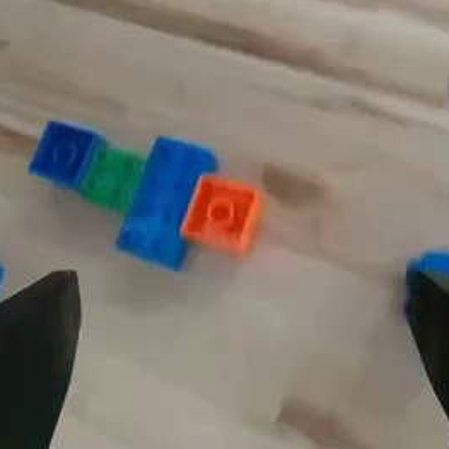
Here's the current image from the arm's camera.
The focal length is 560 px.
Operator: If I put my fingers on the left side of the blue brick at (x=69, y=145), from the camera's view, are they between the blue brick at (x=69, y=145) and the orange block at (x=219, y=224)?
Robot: No.
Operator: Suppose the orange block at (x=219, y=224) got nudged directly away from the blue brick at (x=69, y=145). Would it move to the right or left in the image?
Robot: Right.
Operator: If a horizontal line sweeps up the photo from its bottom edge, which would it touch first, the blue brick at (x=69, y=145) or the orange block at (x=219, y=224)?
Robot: The orange block.
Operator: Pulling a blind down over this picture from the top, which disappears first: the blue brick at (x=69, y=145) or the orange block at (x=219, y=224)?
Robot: The blue brick.
